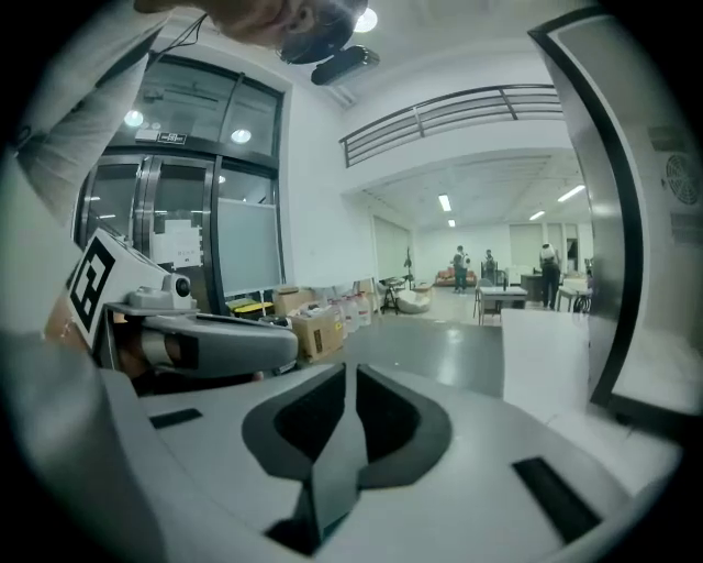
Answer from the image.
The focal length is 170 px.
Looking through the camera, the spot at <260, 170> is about 207 cm away.
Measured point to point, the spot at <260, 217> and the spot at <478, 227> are 781 cm apart.
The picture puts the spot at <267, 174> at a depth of 218 cm.
